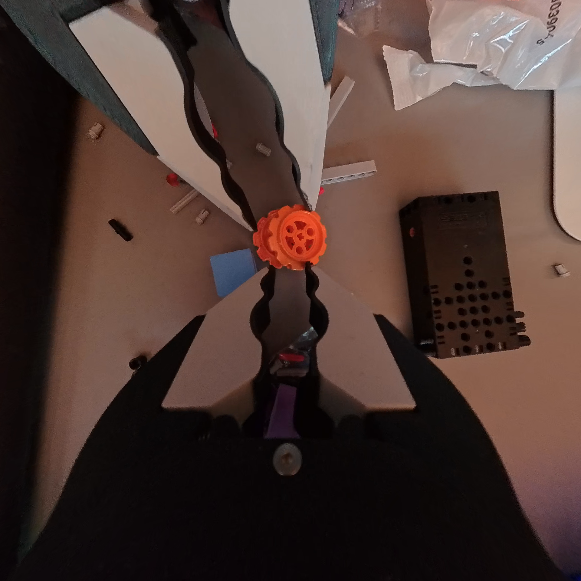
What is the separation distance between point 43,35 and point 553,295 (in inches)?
12.21

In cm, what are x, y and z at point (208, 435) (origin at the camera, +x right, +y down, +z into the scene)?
(-2.1, 3.7, 6.3)

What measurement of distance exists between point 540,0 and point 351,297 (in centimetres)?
23.7

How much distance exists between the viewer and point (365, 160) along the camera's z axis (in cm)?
18.1

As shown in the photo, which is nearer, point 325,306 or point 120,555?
point 120,555

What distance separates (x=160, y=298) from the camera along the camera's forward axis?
165mm

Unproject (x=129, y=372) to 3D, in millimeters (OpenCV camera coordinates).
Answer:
(-107, 54, 161)

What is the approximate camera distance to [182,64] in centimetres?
8.5

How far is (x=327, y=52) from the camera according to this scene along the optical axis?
0.281ft

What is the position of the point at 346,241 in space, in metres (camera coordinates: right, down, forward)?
(0.041, -0.036, 0.178)

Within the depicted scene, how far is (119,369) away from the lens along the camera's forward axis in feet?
0.527

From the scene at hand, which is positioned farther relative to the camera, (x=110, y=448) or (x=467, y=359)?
(x=467, y=359)

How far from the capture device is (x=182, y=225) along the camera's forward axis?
0.169m

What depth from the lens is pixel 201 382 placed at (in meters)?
0.069

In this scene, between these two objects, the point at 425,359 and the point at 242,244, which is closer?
the point at 425,359

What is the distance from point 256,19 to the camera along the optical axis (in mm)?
77

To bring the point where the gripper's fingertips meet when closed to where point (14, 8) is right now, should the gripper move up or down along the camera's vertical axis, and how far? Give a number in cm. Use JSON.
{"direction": "up", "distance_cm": 6.5}

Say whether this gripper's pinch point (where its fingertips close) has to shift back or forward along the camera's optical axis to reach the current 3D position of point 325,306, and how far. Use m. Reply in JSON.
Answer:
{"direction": "back", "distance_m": 0.054}

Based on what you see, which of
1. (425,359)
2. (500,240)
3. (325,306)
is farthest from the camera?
(500,240)

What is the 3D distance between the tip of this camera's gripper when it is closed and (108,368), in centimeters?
13.7

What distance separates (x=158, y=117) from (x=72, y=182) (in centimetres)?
11.8

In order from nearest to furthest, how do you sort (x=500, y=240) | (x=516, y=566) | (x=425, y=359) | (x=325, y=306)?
(x=516, y=566) → (x=425, y=359) → (x=325, y=306) → (x=500, y=240)

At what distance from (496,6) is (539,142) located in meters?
0.100

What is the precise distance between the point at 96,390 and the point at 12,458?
0.051m

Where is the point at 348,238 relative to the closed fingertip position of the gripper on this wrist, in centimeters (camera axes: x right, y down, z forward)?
(4.2, -2.3, 2.5)

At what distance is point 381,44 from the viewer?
0.186m

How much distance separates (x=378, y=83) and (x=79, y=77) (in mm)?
191
